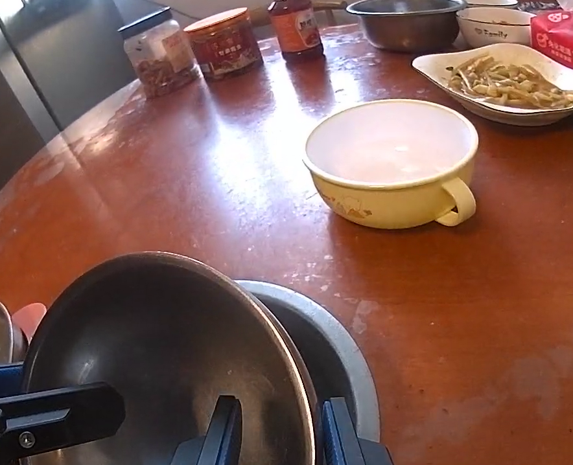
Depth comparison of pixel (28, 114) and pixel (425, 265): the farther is pixel (28, 114).
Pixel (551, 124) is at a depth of 0.298 m.
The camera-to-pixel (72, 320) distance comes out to 0.135 m.
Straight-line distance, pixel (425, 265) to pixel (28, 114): 1.056 m.
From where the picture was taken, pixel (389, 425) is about 0.158 m away.
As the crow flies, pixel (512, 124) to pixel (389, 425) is 0.271 m.
